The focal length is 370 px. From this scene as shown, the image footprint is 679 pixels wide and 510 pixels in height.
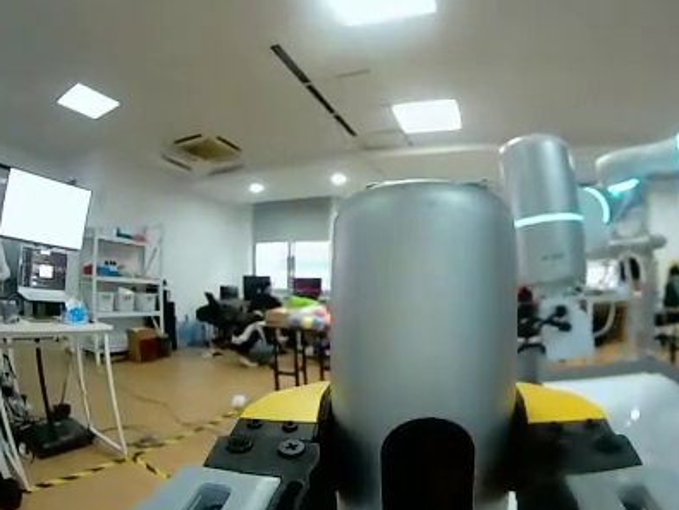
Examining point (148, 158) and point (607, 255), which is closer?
point (607, 255)

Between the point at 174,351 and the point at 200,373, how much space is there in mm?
1292

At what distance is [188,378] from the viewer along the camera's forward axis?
340.2cm

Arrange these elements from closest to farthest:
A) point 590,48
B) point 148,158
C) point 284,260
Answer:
point 590,48 → point 148,158 → point 284,260

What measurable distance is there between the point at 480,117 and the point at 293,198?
133.66 inches

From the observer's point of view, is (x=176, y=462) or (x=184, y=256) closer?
(x=176, y=462)

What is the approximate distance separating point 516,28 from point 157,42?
253.7cm

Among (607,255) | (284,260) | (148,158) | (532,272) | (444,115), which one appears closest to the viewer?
(532,272)

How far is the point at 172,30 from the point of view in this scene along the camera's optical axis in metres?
1.988

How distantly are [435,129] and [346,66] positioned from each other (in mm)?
1379

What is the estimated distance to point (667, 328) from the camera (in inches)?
96.40

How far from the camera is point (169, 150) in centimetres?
407.8

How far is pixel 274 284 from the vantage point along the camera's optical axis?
582.8 cm

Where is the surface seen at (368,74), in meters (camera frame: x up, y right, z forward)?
(1.432, 0.177, 2.654)

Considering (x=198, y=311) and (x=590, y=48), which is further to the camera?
(x=198, y=311)

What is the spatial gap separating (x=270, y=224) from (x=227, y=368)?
2.670m

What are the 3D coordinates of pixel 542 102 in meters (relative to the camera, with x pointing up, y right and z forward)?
(1.414, 1.796, 2.735)

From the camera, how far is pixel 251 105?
3.158 metres

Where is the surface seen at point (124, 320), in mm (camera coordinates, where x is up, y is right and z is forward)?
(-853, -2826, 4067)

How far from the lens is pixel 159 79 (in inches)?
101.40

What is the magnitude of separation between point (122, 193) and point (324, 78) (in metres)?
3.268

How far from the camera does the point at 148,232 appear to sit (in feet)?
15.212

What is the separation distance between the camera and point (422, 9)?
177.3 centimetres
